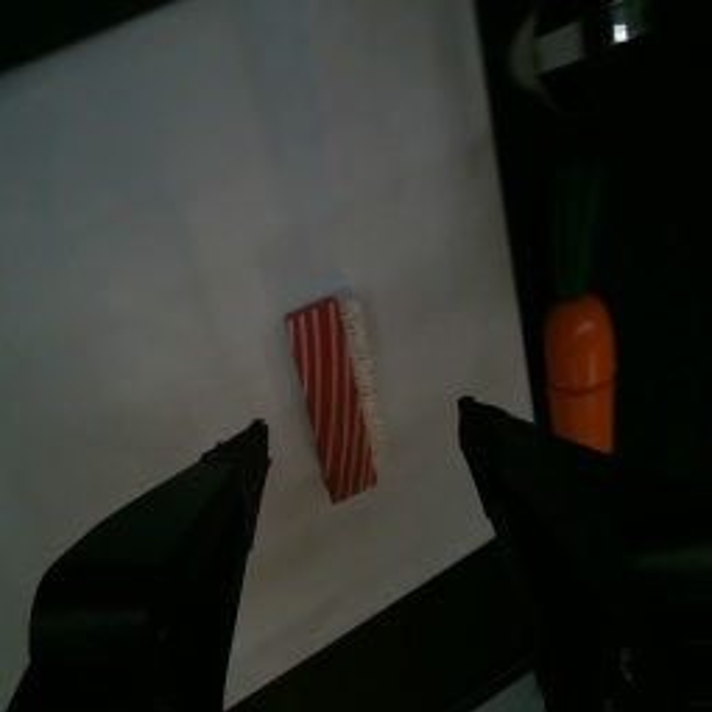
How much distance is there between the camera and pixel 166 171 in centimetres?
18.3

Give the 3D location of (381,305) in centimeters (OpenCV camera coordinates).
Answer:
(1.2, -1.8, 21.4)

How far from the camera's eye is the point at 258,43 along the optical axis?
0.181 m

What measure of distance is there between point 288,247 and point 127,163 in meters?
0.071

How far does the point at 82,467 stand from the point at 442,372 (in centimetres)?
18.0

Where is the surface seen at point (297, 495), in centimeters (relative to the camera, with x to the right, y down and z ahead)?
(-3.2, 5.7, 23.7)

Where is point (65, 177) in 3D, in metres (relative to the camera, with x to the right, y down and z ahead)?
(-0.119, -0.055, 0.178)

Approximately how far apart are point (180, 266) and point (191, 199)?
0.022 meters

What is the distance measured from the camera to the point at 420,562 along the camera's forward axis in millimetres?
268

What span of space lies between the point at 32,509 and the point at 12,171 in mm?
116

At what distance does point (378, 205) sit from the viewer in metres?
0.201

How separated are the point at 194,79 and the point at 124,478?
0.143 m

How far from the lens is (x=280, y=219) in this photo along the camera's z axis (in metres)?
0.195

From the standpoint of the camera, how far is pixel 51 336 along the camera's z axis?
0.188 metres

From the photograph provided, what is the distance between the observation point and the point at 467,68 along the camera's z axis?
19.8 cm

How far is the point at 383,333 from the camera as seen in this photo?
218 mm

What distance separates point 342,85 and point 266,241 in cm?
6.0

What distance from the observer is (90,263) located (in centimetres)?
18.4
